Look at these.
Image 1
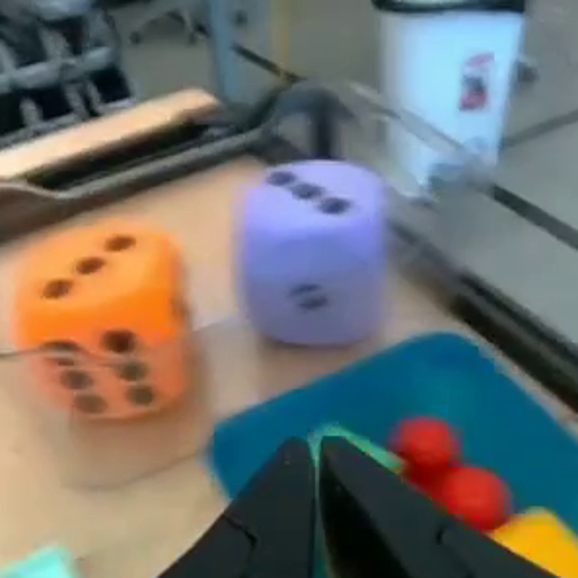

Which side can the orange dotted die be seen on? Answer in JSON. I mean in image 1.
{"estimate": "left"}
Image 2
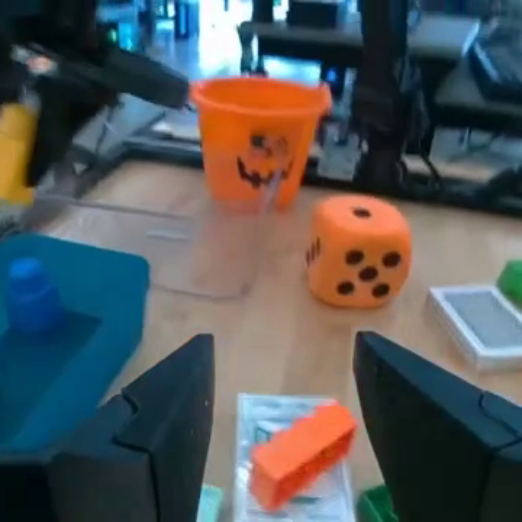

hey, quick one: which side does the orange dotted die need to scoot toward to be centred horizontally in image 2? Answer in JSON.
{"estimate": "left"}
